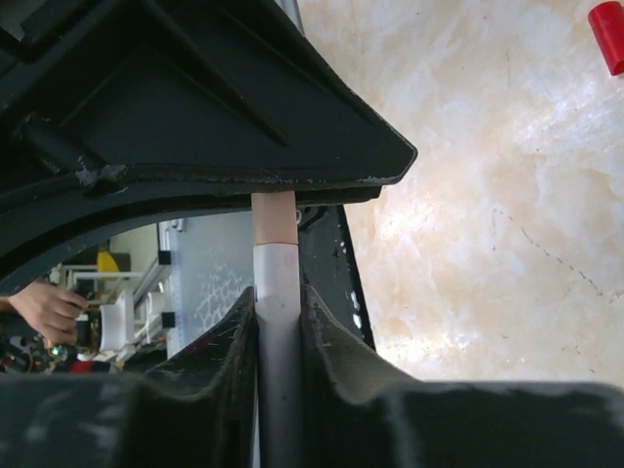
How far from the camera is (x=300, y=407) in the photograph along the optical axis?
10.5 centimetres

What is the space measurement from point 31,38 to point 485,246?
0.754ft

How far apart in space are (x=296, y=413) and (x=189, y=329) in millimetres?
617

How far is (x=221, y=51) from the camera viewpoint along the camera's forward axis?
108mm

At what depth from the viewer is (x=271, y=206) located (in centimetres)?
11.8

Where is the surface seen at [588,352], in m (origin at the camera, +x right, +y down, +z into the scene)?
(0.127, 0.055, 0.198)

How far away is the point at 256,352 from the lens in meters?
0.106

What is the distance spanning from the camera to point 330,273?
369 millimetres

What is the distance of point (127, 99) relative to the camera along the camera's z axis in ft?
0.321

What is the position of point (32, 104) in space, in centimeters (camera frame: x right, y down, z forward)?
(-5.7, -2.6, 8.2)

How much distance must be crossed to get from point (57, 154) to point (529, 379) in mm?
232

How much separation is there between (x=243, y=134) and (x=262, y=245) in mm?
30

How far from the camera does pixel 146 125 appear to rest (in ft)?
0.322

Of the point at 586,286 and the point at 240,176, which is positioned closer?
the point at 240,176

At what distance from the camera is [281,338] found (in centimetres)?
10.9

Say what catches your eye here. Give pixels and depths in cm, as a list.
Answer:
- red cap (617, 37): 18.4 cm

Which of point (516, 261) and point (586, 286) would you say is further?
point (516, 261)

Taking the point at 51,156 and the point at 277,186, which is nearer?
the point at 51,156
